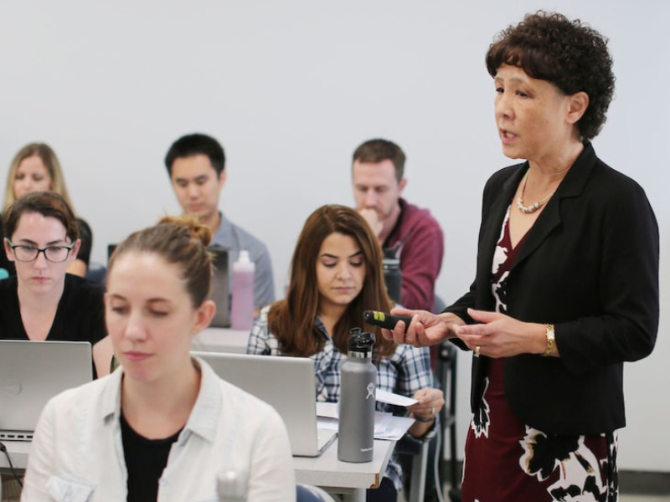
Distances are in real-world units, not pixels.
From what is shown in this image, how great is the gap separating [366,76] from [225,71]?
2.15ft

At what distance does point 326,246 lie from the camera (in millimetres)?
3158

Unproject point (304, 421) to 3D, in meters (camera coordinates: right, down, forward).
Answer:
(-0.07, 0.38, 2.43)

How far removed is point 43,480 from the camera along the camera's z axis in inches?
68.9

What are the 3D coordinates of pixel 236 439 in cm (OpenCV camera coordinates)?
(-16, 30, 173)

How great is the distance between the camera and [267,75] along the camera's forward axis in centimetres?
494

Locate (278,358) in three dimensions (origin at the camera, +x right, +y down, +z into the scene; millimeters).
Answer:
(-125, 239, 2396)

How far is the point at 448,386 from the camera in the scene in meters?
4.70

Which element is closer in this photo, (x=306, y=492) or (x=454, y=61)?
(x=306, y=492)

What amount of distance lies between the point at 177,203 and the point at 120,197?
276 mm

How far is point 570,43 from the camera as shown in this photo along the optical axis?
1998 mm

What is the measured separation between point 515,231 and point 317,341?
110 cm

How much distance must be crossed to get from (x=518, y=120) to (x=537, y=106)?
42 mm

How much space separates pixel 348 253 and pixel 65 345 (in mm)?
962

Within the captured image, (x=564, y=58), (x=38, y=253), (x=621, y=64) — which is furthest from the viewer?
(x=621, y=64)

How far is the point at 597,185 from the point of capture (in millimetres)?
1990

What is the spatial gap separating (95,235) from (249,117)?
0.93 meters

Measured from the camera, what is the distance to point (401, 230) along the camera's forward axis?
4452 millimetres

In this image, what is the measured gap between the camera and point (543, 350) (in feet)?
6.37

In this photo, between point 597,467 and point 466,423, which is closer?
point 597,467

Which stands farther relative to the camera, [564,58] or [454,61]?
[454,61]

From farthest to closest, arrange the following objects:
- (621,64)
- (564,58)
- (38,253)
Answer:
(621,64)
(38,253)
(564,58)

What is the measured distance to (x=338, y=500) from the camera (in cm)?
237
